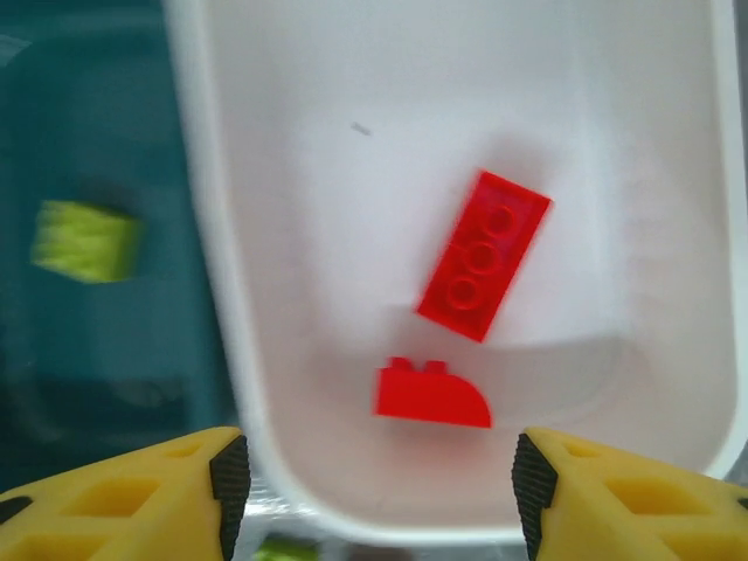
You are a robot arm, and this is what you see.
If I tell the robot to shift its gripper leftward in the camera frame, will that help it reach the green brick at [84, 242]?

yes

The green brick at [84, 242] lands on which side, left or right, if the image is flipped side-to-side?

right

